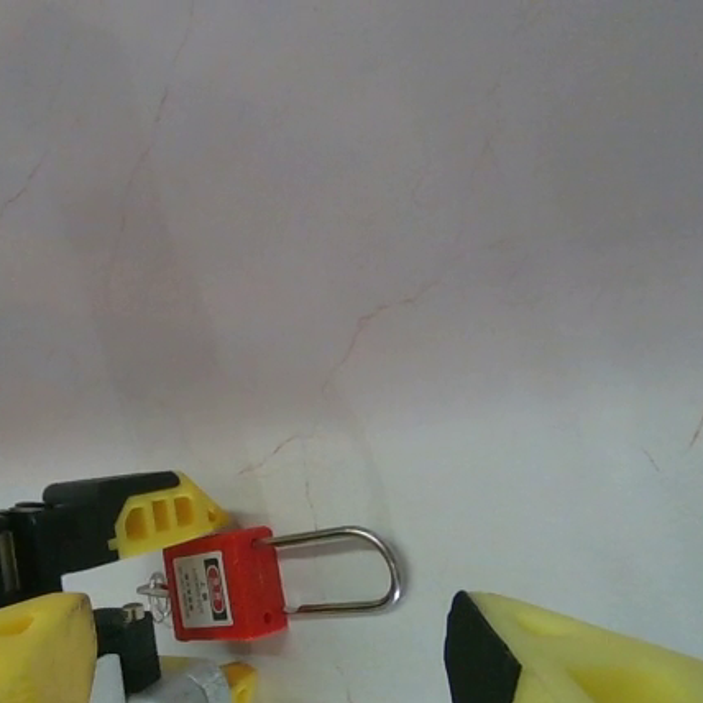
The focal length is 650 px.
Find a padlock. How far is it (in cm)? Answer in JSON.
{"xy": [222, 575], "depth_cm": 23.9}
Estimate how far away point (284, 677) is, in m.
0.242
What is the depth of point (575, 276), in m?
0.170
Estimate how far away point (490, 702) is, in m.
0.078
